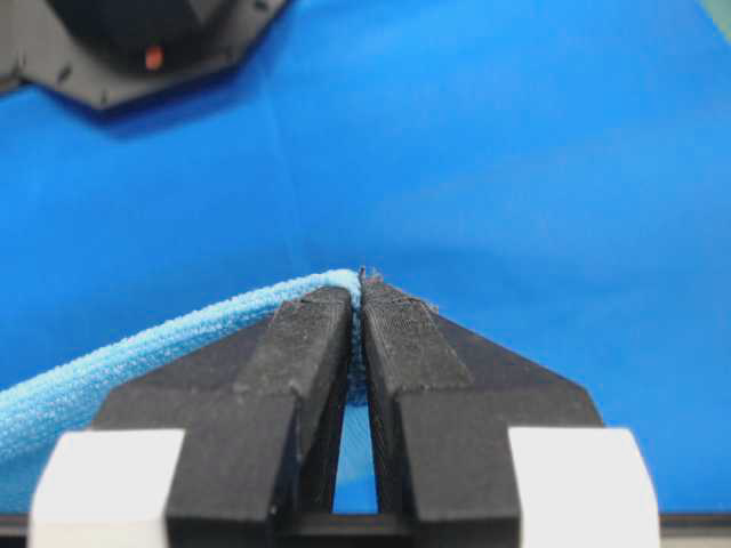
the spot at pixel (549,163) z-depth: 31.0cm
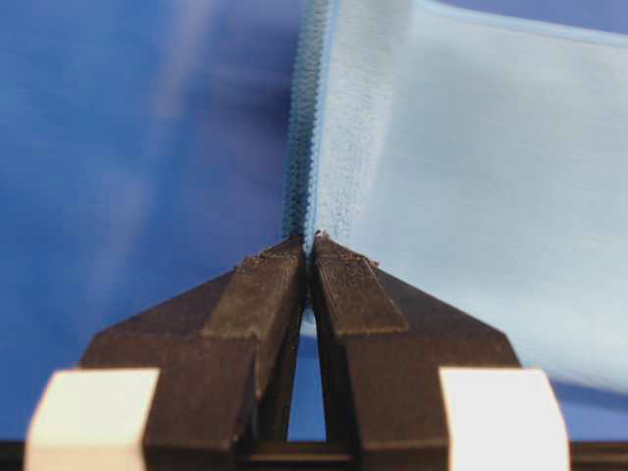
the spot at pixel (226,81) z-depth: 24.5cm
